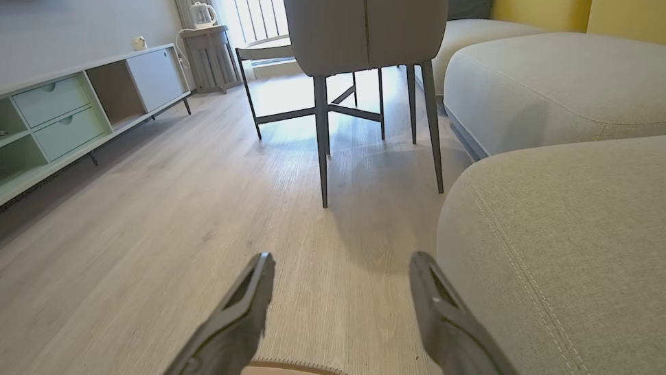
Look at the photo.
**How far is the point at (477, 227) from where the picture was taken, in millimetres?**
413 mm

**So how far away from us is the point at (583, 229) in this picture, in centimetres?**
32.1 cm

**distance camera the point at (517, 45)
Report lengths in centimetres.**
121.3 cm

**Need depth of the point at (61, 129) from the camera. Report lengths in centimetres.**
157.7 cm

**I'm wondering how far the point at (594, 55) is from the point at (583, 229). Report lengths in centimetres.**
82.8 cm

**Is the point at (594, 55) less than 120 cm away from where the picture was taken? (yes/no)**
Yes

